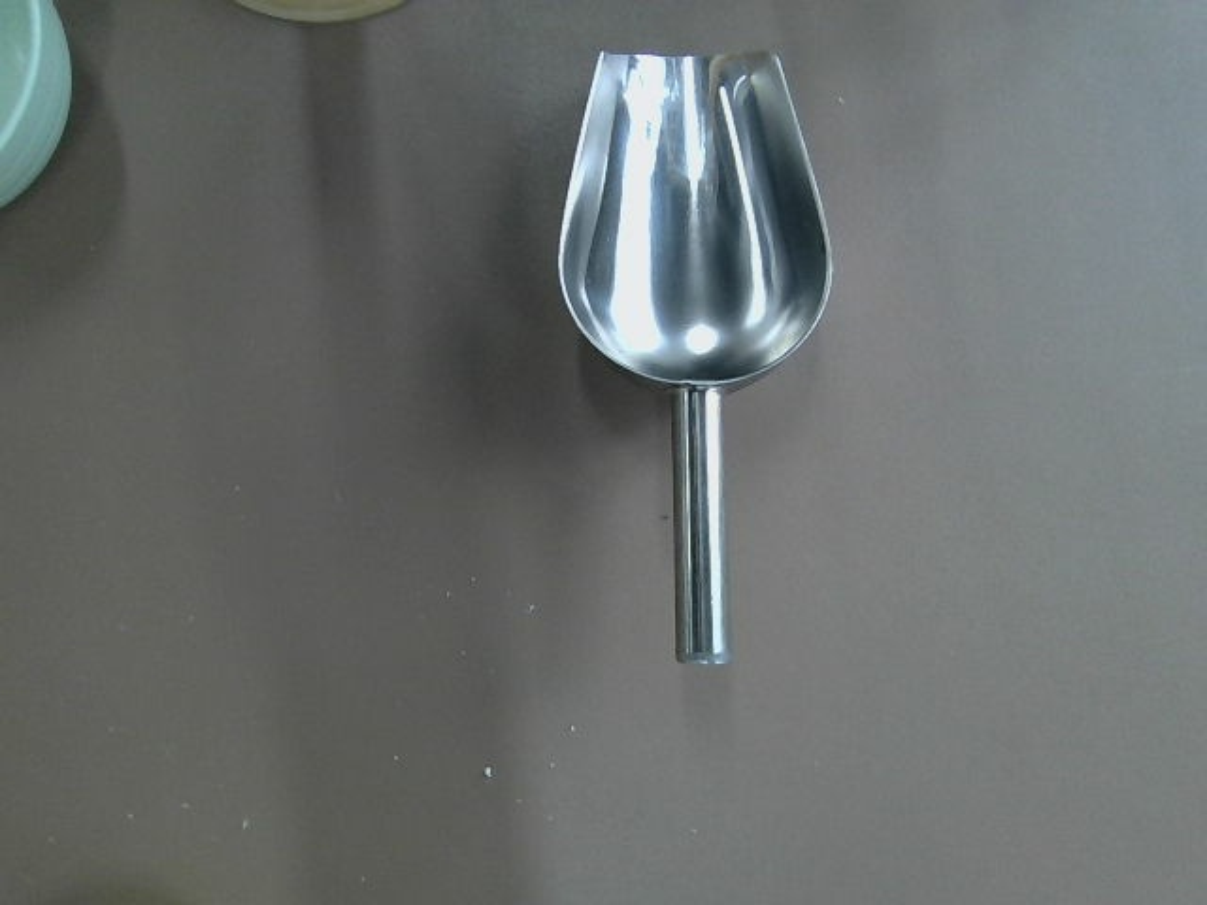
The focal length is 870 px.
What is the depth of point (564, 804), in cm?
34.2
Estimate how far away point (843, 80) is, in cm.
35.8
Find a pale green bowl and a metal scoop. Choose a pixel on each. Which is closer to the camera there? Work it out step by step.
Pale green bowl: pixel (34, 65), depth ~ 30.1 cm
Metal scoop: pixel (693, 227), depth ~ 33.1 cm
Comparison: 30.1 < 33.1
Closer: pale green bowl
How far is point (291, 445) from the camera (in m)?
0.35
